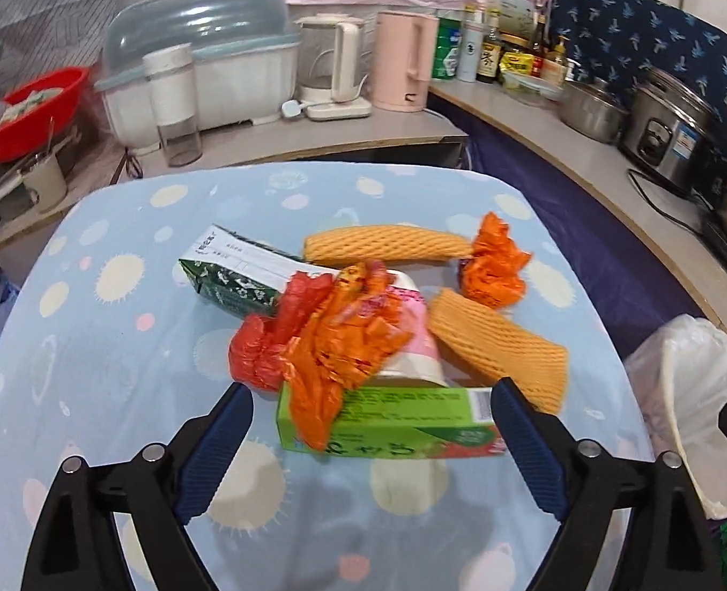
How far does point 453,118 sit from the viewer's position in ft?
2.345

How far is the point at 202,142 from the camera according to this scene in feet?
1.713

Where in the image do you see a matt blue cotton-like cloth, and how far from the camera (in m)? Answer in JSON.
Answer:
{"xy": [101, 349], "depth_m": 0.215}

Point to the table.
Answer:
(74,317)

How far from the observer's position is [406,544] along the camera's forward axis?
15.8cm

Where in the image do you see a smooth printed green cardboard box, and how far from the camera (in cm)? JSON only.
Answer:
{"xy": [401, 425], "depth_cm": 17.1}

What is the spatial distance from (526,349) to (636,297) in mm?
426

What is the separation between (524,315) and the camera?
0.278 m

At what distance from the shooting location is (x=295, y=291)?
18.7cm

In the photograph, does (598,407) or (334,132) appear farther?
(334,132)

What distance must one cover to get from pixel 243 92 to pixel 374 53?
31.7cm

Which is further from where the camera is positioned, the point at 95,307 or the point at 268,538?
the point at 95,307

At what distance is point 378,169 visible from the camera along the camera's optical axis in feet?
1.335

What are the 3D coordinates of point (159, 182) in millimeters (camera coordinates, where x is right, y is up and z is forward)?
(-283, 155, 374)

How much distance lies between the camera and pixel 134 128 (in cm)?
43.4

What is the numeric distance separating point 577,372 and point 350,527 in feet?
0.745

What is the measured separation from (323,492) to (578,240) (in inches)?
24.44

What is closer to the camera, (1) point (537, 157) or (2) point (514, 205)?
(2) point (514, 205)

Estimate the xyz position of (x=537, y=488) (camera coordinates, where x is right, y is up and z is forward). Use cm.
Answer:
(4.7, -5.3, 6.9)

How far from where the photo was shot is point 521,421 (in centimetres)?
8.4
